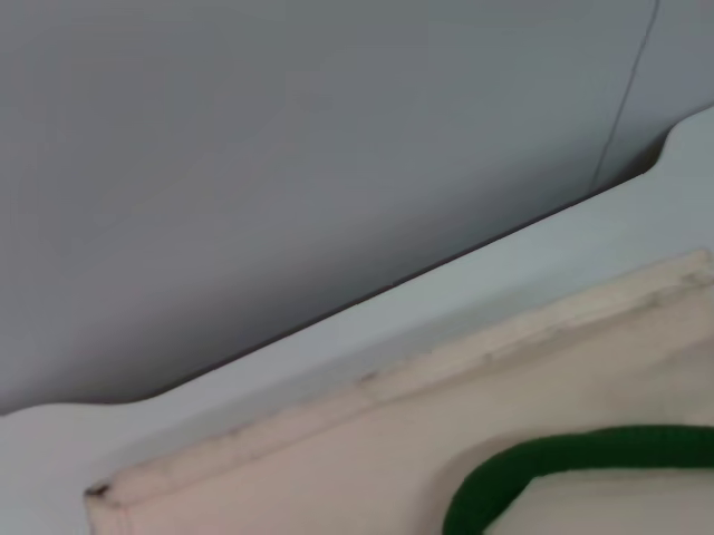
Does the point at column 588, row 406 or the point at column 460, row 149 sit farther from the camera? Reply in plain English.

Ranking the point at column 588, row 406 and the point at column 460, row 149 by depth, the farther comes out as the point at column 460, row 149.

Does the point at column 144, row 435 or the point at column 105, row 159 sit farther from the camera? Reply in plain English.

Ranking the point at column 144, row 435 and the point at column 105, row 159 by depth, the farther comes out as the point at column 144, row 435.

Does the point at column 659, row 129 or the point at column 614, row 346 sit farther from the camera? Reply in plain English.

Ranking the point at column 659, row 129 and the point at column 614, row 346 by depth, the farther comes out as the point at column 659, row 129.

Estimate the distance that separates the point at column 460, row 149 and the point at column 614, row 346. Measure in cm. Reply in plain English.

The straight-line distance between the point at column 460, row 149 and the point at column 614, row 346 is 13.2 cm.

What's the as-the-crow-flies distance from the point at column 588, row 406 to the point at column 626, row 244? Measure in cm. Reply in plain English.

The Euclidean distance from the point at column 588, row 406 to the point at column 626, row 244 measures 15.2 cm.

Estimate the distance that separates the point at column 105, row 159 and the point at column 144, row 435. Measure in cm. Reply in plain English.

Measured point to point, the point at column 105, row 159 and the point at column 144, row 435 are 13.7 cm apart.

